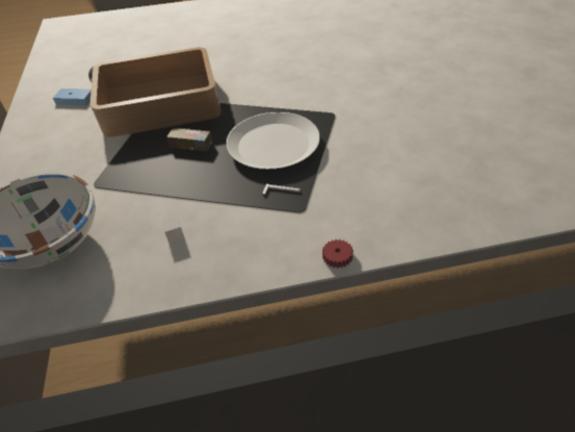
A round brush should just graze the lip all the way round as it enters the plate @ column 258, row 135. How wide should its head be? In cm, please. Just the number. 14.3
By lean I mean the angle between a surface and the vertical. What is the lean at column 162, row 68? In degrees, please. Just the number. 0
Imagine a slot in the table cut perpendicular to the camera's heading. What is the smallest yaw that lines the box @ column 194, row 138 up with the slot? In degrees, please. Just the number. 15
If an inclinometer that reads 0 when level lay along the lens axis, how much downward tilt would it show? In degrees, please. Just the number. 45
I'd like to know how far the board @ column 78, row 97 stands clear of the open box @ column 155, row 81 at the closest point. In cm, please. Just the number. 2.0
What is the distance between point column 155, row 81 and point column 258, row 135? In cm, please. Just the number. 26.7
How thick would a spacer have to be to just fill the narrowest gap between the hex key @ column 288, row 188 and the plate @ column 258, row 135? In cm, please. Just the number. 2.5
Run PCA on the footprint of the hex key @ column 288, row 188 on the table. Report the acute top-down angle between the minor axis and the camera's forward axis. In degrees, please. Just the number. 15
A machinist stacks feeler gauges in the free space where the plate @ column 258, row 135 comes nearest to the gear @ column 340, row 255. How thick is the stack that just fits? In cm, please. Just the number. 15.6
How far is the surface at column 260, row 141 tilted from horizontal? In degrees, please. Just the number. 0
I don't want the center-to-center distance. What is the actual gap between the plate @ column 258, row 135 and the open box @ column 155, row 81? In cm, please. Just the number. 6.2
